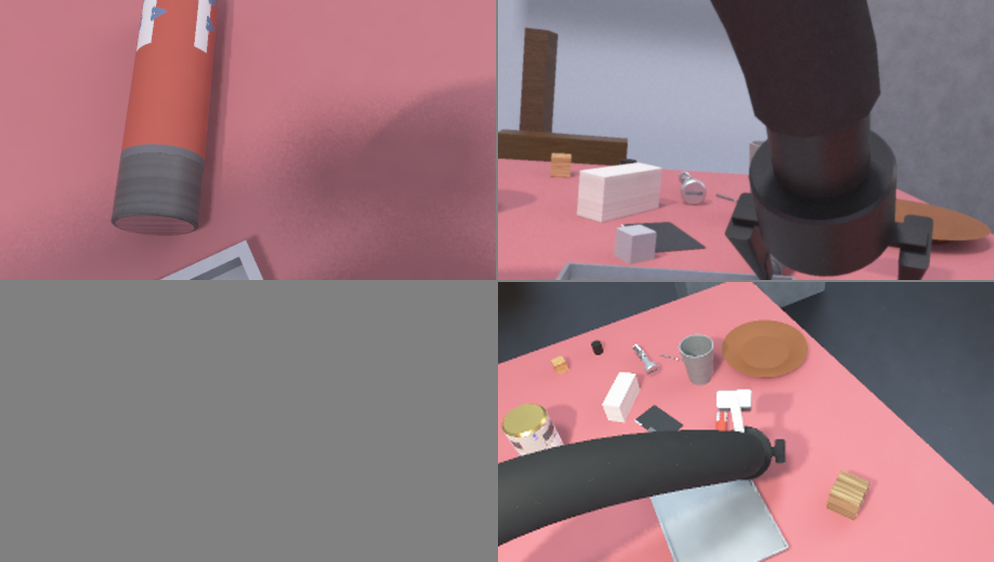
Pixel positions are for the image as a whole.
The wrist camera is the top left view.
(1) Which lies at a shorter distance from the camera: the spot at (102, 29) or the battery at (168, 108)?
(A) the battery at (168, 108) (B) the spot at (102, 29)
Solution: A
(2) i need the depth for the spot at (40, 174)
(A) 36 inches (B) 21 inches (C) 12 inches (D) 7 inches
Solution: D
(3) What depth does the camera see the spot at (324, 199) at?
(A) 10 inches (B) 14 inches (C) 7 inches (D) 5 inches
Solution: C
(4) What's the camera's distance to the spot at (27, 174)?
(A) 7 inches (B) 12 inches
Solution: A
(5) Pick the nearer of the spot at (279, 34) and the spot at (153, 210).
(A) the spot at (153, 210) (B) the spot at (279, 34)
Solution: A
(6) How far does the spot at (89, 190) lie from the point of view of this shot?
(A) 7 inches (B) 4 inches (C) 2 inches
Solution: A
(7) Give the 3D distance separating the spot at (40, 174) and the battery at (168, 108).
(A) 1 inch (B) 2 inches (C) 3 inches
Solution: B
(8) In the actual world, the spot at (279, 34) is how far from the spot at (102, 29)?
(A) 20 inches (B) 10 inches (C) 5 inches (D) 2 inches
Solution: D
